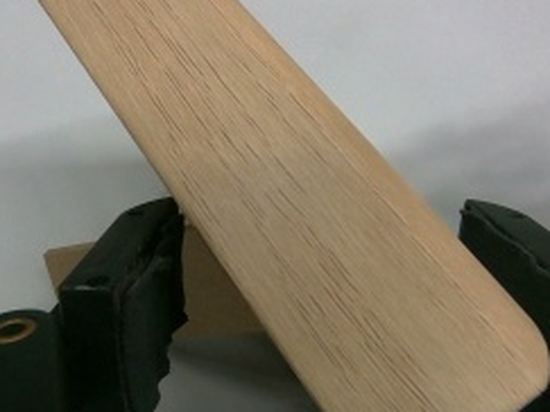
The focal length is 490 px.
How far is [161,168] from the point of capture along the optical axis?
6.6cm

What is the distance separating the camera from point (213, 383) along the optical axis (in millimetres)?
166

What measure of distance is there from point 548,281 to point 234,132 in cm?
4.8

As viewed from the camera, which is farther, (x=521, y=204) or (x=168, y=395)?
(x=521, y=204)

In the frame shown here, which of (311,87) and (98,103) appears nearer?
(311,87)

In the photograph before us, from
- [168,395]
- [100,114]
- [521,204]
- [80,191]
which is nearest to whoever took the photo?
[168,395]

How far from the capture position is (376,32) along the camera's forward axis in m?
0.30

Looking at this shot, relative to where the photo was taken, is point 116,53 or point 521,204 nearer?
point 116,53

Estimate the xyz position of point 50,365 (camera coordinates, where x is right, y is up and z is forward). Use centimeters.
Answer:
(-2.8, -2.0, 6.0)

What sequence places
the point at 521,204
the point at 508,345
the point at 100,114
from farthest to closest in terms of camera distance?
the point at 521,204, the point at 100,114, the point at 508,345

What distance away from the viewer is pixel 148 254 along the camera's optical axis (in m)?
0.08

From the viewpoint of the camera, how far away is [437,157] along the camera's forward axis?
0.25m

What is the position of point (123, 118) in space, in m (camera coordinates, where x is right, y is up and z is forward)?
(-0.021, 0.012, 0.069)

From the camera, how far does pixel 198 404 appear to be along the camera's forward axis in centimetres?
16.1

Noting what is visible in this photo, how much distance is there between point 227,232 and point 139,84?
0.03 meters

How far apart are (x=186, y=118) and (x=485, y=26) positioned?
325 millimetres

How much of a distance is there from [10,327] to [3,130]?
16.3 centimetres

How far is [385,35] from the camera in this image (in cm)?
30.1

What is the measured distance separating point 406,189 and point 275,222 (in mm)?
17

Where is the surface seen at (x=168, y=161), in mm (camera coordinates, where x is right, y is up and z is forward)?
(-14, 6, 66)

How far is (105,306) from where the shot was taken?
6.7 centimetres

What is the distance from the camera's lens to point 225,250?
61 millimetres

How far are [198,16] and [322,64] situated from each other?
0.679ft
